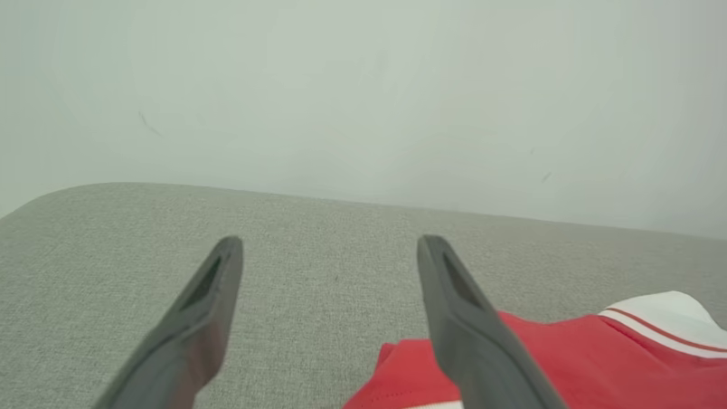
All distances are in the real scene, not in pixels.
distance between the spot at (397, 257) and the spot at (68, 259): 249 millimeters.
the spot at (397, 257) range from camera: 350 millimeters.
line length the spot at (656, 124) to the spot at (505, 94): 215 millimeters.
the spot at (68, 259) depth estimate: 300 millimeters.
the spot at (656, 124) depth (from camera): 621 millimeters.
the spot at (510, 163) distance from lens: 627 millimeters.
